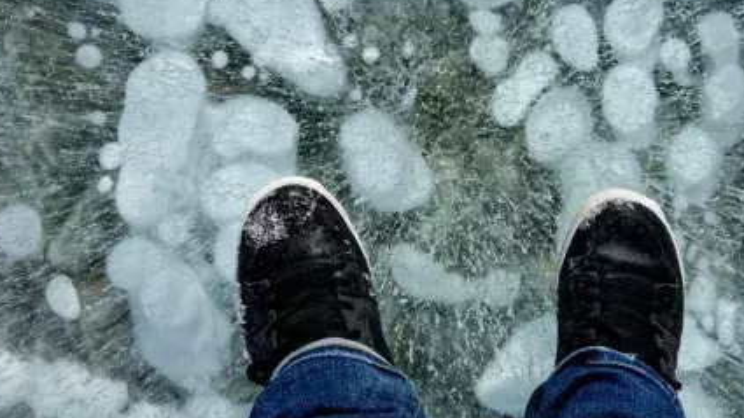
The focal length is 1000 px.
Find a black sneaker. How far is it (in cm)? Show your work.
Location: (301, 277)
Opposite edges: (293, 179), (308, 343)
Apparent span = √((308 − 293)² + (343 − 179)²) = 165 px
Physical span ≈ 15.3 cm
Depth = focal length × physical span ÷ apparent span = 1000 × 15.3 ÷ 165 = 92.7 cm
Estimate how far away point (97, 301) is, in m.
0.968
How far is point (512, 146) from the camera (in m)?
0.974
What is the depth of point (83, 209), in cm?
97.3
